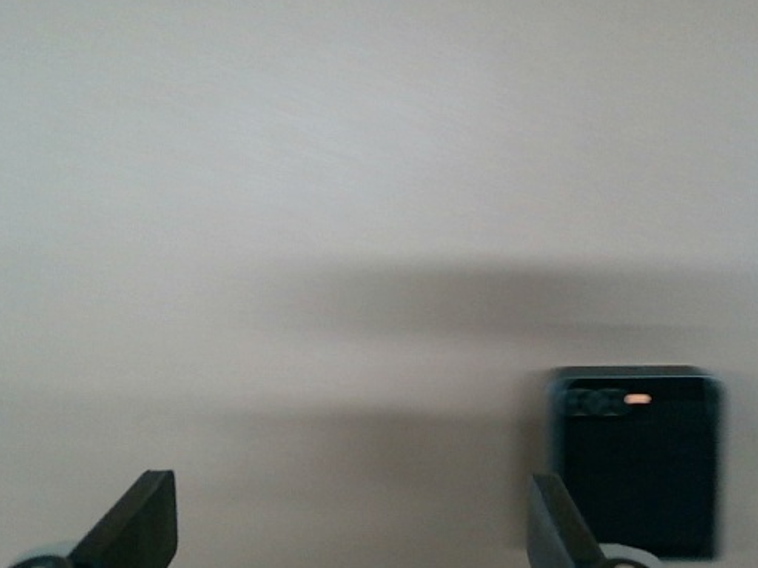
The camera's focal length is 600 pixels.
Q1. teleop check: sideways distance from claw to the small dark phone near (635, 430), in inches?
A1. right by 4.3 inches

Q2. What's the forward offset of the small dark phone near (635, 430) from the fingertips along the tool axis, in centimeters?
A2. 7.8 centimeters

